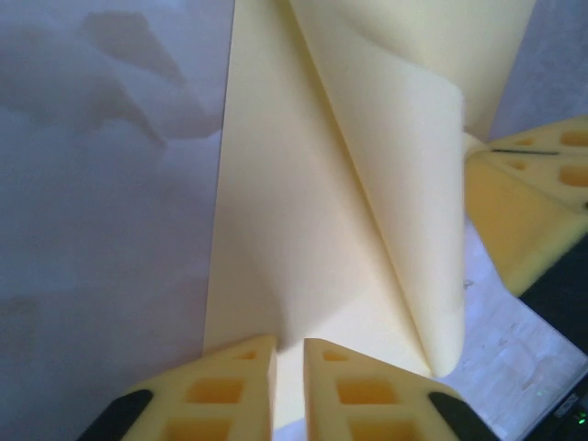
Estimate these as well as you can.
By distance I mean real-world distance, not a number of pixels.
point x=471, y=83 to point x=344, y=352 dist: 9 centimetres
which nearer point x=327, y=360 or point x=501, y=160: point x=327, y=360
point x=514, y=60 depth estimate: 12 centimetres
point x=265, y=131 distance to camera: 7 centimetres
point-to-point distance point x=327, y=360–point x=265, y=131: 5 centimetres
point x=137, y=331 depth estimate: 7 centimetres
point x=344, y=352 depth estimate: 8 centimetres
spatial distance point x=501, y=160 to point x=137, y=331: 10 centimetres
